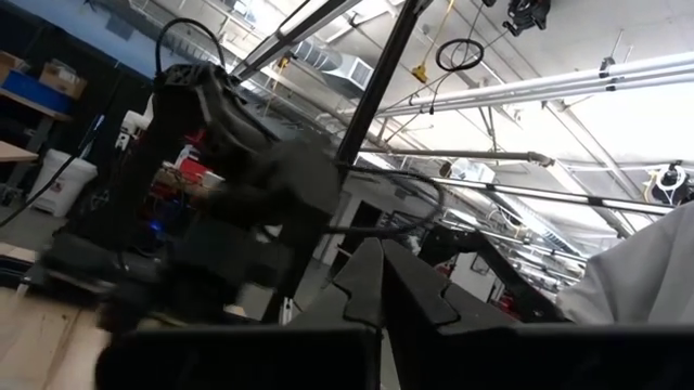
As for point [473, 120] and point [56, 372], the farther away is point [473, 120].
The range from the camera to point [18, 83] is 3.26 m.
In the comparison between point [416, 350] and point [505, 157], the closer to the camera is point [416, 350].
